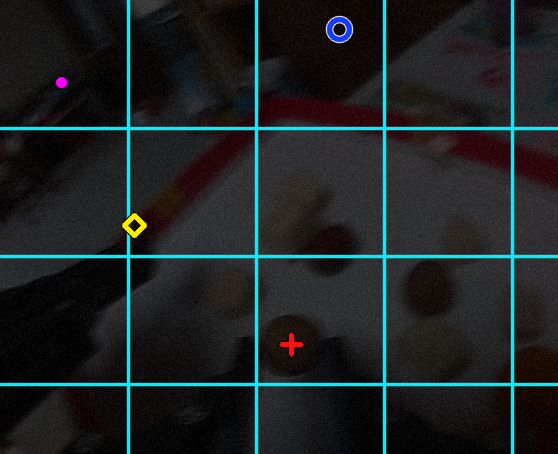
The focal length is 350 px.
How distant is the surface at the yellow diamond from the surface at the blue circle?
1.4 meters.
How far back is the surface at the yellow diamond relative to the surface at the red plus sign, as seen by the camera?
0.1 meters.
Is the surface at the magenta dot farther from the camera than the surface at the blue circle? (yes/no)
Yes.
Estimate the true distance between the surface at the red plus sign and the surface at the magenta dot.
4.1 meters.
